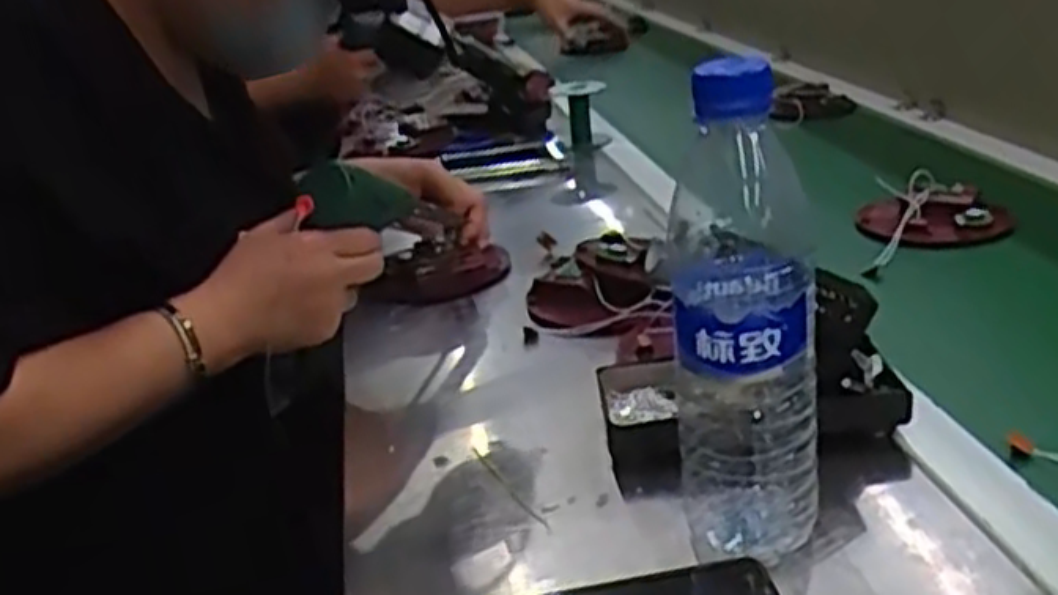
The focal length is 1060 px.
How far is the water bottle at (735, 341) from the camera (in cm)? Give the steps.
Endpoints: (738, 57), (744, 556)
Real size: about 22.0 cm
Size in pixels = sqrt((744 - 738)^2 + (556 - 57)^2) = 499 px
Depth = focal length * real size / size in pixels = 1060 * 22.0 / 499 = 46.7 cm
